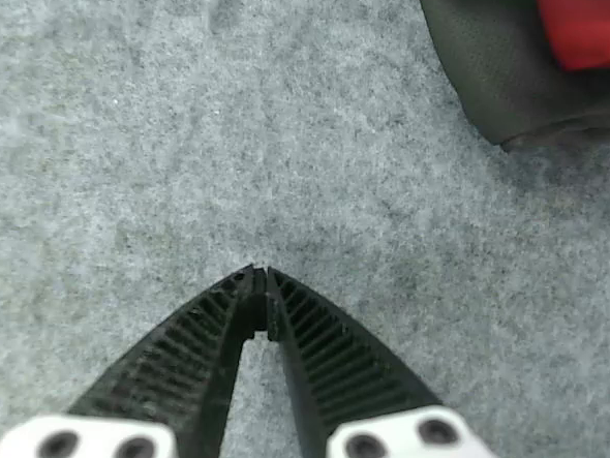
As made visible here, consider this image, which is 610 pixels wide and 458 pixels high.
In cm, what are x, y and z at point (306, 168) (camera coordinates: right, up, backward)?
(0.0, 1.9, -14.4)

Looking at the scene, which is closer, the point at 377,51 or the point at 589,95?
the point at 589,95

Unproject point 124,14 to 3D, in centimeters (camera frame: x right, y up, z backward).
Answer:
(-5.6, 6.7, -14.5)

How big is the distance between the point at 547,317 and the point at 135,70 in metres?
0.146

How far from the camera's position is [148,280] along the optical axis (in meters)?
0.140

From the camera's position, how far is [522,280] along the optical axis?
0.476 feet

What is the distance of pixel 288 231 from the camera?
0.142 meters

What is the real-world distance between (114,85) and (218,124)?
3.4cm

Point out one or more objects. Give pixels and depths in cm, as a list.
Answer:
- red shirt (585, 22): 11.0 cm
- dark shirt (487, 69): 13.0 cm

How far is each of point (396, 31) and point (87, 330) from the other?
13.1cm

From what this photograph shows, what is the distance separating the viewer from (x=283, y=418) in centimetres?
13.8

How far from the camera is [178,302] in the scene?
0.139m

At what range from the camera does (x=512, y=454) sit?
5.51 inches

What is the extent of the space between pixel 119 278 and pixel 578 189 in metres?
0.143

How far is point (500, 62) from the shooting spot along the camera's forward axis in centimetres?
13.0

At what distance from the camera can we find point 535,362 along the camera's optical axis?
0.469ft
